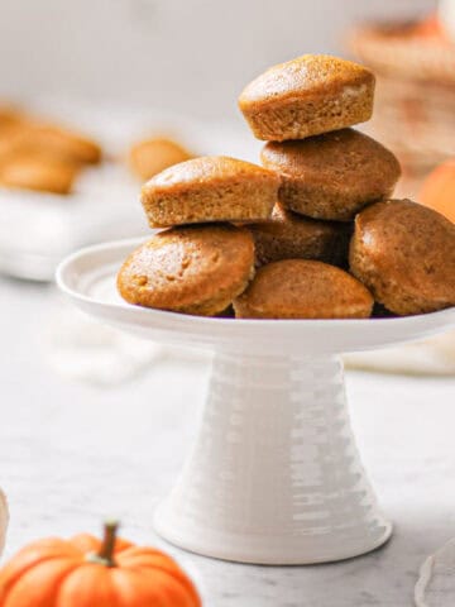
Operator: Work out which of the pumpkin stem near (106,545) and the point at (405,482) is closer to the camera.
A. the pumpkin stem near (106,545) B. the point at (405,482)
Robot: A. the pumpkin stem near (106,545)
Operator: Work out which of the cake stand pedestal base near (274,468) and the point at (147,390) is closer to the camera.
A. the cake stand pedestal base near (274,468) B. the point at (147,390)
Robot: A. the cake stand pedestal base near (274,468)
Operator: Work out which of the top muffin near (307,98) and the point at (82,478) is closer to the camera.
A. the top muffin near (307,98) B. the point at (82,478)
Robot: A. the top muffin near (307,98)
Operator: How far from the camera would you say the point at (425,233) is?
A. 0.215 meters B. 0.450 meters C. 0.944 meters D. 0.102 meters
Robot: C. 0.944 meters
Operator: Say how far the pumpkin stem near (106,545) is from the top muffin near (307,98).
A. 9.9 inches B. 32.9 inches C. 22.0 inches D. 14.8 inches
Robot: A. 9.9 inches
